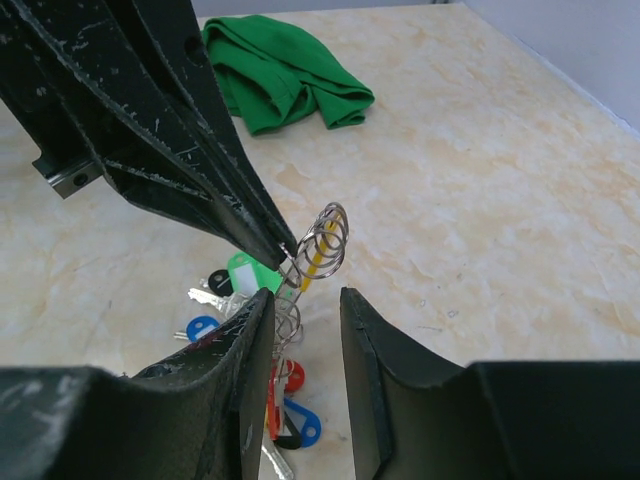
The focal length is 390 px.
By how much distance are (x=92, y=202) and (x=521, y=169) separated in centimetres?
43.4

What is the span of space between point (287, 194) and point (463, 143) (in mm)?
223

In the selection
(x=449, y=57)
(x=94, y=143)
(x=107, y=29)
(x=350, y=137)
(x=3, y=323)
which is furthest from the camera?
(x=449, y=57)

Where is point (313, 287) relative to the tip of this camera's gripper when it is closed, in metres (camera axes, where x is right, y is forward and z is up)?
(-0.001, 0.160, -0.015)

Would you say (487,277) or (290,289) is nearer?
(290,289)

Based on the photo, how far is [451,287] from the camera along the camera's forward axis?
0.328m

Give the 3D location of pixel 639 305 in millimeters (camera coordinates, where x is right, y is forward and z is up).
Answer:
(284, 344, -55)

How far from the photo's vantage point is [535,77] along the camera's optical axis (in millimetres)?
571

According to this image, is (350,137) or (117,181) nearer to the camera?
(117,181)

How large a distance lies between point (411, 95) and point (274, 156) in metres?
0.215

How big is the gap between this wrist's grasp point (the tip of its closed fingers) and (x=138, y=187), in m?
0.091

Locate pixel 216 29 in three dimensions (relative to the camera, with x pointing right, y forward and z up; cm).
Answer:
(-10.1, 38.0, 20.9)

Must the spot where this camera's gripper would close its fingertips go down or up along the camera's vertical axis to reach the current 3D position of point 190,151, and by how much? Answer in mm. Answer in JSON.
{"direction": "up", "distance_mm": 51}

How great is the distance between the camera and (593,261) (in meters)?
0.369

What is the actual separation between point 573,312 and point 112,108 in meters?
0.364

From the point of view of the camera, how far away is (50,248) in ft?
0.977

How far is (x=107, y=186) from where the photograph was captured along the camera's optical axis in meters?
0.340

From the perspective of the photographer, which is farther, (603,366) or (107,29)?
(107,29)

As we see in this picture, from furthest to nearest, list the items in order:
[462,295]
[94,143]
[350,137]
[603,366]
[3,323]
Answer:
[350,137], [462,295], [3,323], [94,143], [603,366]

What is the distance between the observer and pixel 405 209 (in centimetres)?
37.4

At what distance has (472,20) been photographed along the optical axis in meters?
0.659

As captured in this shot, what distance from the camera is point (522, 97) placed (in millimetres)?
531

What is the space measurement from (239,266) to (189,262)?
44 millimetres

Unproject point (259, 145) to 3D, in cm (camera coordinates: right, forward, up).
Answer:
(-6.1, 39.8, 9.9)

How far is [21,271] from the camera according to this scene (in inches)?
11.17

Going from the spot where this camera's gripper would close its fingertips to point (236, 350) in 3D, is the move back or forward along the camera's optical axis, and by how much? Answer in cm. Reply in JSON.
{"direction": "back", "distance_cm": 6.3}

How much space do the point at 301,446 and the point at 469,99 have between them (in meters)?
0.461
